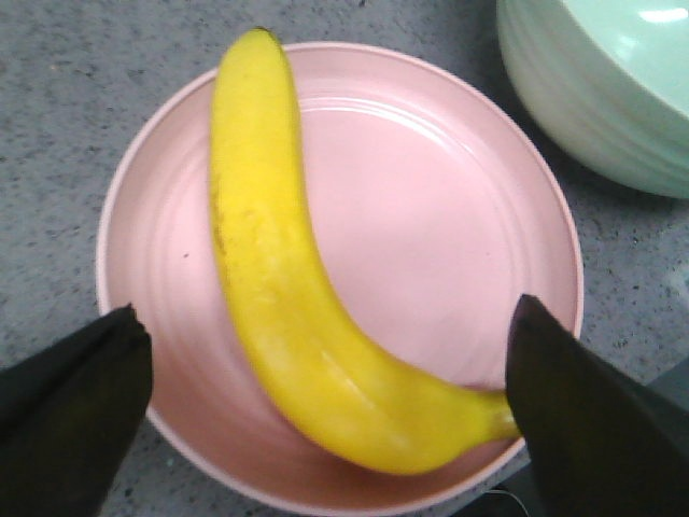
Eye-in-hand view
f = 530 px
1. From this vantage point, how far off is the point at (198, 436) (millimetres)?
about 176 mm
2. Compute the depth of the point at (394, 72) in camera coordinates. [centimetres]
about 24.6 cm
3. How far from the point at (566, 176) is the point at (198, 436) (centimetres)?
about 21.1 cm
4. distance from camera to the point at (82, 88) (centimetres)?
about 24.2 cm
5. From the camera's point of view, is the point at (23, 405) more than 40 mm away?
yes
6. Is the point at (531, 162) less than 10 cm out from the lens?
no
